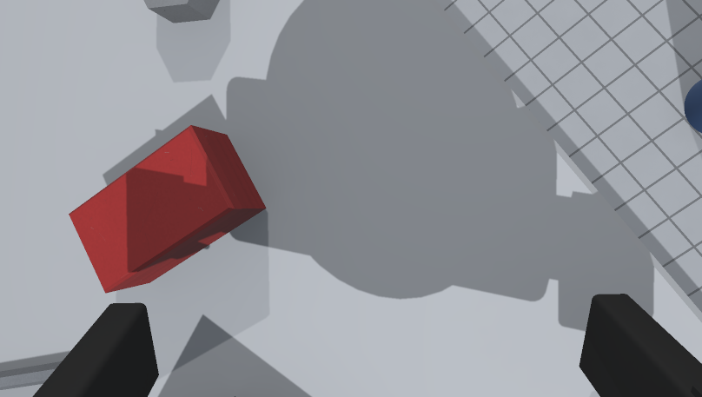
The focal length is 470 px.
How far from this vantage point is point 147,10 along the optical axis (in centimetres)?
17.2

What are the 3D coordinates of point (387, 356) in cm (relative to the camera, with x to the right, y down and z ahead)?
(1.1, 4.9, 14.7)

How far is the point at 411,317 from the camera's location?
0.475 ft

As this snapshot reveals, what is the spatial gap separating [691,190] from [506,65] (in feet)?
1.056

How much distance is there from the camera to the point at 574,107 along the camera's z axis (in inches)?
28.50

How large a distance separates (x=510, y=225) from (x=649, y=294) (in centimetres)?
4.0

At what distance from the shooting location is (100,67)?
0.178 meters

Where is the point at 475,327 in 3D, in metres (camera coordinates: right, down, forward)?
(0.037, 0.038, 0.139)

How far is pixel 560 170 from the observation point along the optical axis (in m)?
0.134

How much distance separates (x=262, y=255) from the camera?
0.159 metres

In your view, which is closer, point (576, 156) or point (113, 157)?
point (113, 157)

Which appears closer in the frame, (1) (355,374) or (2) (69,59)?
(1) (355,374)

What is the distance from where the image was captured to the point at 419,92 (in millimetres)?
145

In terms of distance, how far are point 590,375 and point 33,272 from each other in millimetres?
197

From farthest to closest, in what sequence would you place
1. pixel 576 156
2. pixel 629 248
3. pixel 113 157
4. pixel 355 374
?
pixel 576 156, pixel 113 157, pixel 355 374, pixel 629 248

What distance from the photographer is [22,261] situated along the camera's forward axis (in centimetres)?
18.8

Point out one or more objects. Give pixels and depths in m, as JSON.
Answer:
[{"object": "block", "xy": [166, 208], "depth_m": 0.143}]

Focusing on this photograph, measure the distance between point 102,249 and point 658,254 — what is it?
2.491 ft
